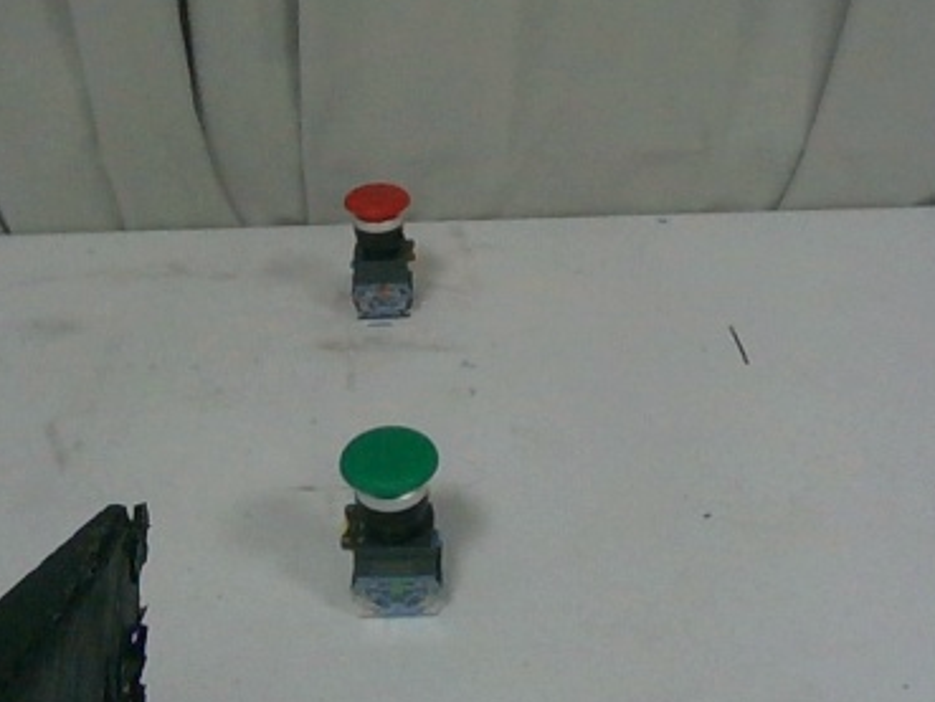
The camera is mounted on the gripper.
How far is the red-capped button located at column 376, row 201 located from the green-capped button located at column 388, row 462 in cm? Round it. 23 cm.
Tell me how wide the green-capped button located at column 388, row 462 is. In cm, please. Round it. 4 cm.
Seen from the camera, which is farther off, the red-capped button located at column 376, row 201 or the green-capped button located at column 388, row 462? The red-capped button.
